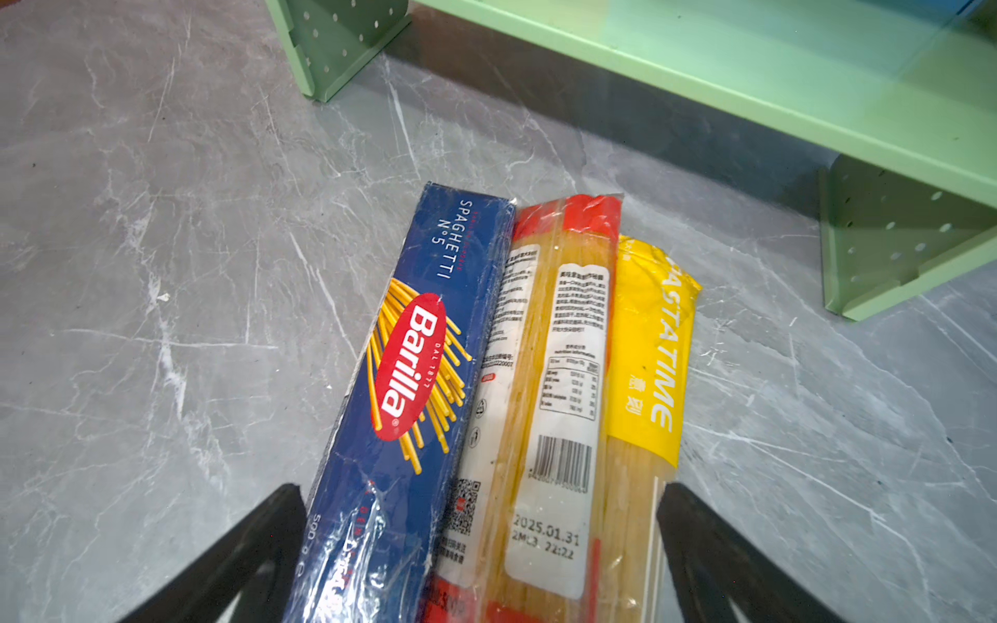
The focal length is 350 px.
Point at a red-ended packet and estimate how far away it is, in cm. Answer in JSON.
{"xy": [514, 552], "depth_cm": 15.5}
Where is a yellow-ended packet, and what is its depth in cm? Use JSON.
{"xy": [656, 290], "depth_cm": 24.6}
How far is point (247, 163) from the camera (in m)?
0.305
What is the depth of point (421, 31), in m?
0.417
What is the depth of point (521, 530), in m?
0.159
